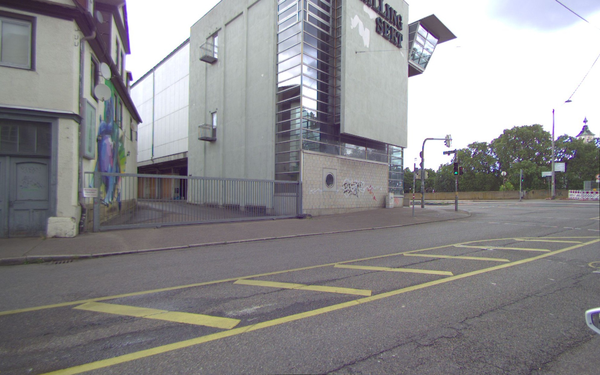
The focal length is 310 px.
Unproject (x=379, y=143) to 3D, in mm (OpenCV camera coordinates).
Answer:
(5922, -3421, 23583)

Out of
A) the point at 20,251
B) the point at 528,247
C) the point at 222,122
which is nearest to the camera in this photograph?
the point at 20,251

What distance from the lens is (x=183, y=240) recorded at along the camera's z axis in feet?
30.2

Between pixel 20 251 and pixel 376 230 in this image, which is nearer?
pixel 20 251

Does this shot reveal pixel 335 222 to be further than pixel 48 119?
Yes

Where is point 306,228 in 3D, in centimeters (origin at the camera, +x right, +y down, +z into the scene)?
(18, 147, 1218)

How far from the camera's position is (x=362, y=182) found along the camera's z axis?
865 inches

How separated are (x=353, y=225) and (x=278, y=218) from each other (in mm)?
3880

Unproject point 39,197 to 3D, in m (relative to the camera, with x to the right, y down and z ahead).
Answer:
(-8.00, 0.22, 9.36)

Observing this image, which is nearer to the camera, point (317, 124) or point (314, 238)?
point (314, 238)

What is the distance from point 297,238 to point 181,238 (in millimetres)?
3571

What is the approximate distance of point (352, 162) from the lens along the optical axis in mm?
21062

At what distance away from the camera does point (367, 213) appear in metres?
17.7

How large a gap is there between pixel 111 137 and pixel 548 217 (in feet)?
69.5

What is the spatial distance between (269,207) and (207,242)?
991 centimetres

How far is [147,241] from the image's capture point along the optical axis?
29.5ft

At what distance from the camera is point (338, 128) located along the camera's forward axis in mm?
18610

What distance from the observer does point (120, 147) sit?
1767 cm

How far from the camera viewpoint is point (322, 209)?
18.9m

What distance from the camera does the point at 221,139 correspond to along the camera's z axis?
76.7 ft

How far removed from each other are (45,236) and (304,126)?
12.9 metres

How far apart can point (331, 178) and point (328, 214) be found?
3072 mm

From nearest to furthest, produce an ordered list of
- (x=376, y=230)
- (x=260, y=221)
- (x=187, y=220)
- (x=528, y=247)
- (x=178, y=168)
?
(x=528, y=247) → (x=376, y=230) → (x=187, y=220) → (x=260, y=221) → (x=178, y=168)
